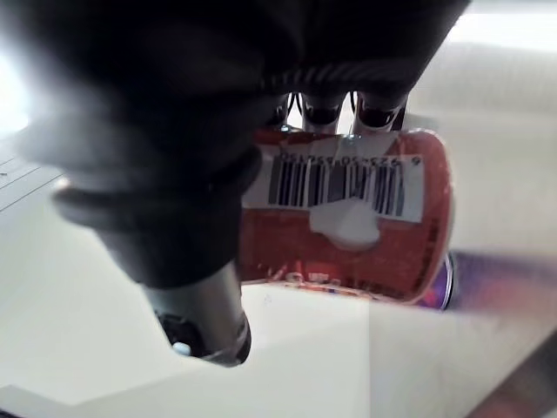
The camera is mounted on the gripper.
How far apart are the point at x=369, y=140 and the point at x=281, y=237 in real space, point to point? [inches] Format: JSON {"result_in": 2}
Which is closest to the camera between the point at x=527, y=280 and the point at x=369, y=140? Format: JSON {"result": "point at x=369, y=140"}
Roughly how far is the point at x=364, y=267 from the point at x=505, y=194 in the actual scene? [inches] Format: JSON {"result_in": 5}
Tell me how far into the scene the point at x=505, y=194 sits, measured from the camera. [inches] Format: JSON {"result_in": 6}
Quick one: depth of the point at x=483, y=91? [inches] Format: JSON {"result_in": 7}
